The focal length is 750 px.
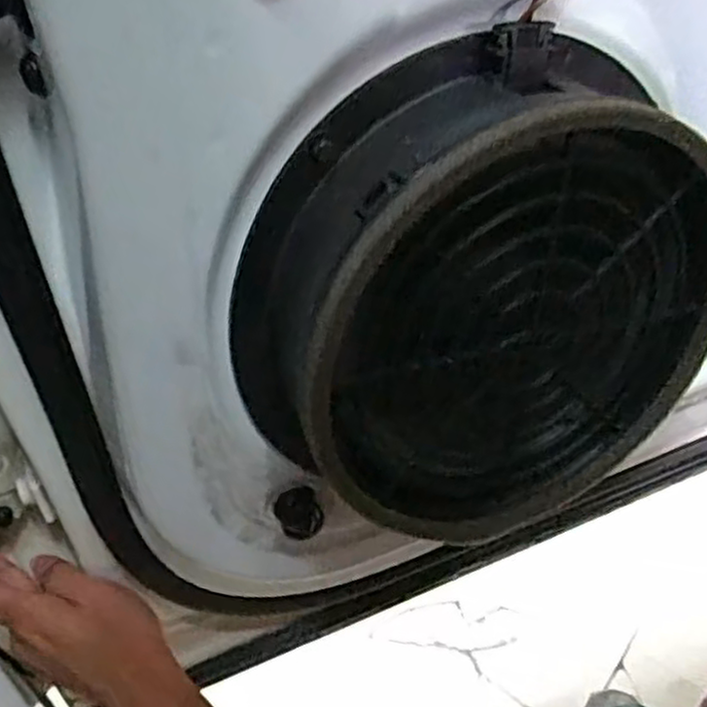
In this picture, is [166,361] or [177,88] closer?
[177,88]

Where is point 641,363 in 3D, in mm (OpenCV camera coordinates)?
(135, 4, 355)

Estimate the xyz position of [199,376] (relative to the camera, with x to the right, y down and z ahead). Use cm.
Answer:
(-6.4, 1.0, 31.1)

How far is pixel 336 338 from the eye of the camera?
269 mm

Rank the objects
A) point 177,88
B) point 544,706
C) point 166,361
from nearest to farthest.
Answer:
1. point 177,88
2. point 166,361
3. point 544,706

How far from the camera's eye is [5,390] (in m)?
0.348

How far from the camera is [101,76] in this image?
22.7 centimetres

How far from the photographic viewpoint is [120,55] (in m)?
0.225

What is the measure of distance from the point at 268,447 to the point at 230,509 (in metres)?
0.039

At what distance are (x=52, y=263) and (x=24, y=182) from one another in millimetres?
35

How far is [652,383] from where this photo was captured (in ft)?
1.190

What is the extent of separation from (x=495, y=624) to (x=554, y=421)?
62.7 cm

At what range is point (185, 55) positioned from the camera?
233 millimetres

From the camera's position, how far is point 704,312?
1.140 feet

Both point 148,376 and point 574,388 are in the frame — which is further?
point 574,388

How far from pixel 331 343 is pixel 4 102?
146mm

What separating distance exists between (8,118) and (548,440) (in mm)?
266

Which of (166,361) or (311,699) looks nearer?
(166,361)

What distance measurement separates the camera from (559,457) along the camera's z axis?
36.3cm

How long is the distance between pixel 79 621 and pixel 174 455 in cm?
14.5

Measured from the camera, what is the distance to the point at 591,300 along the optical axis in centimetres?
31.9

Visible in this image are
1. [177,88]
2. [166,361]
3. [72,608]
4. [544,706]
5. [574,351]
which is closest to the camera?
[177,88]

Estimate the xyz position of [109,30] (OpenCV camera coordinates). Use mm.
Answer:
(-73, -97, 220)
